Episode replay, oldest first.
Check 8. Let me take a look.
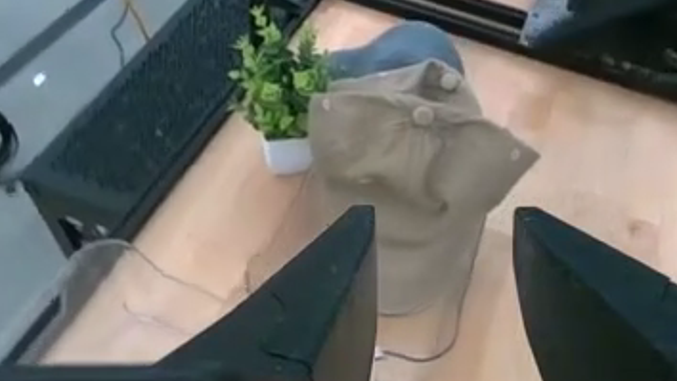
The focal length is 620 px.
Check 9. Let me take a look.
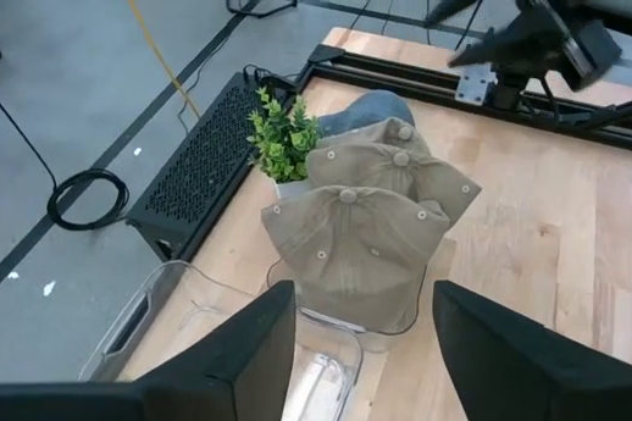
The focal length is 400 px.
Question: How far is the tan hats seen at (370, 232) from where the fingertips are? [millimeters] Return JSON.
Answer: {"result_mm": 295}

